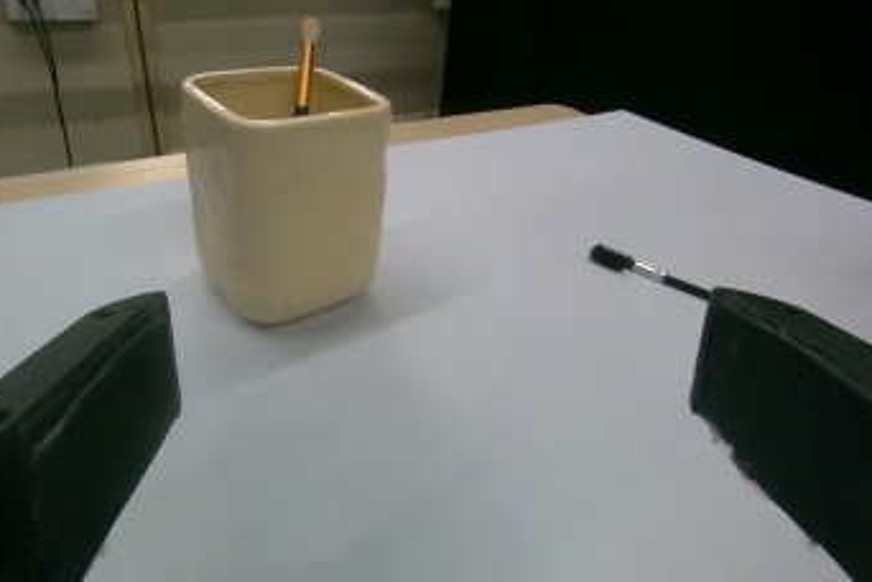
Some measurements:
To put the gold-handled makeup brush near (309,26) at the cup near (286,172), which way in the frame must it move? Answer with up or down.
Down

Is the cup near (286,172) skinnier than 19 centimeters?
Yes

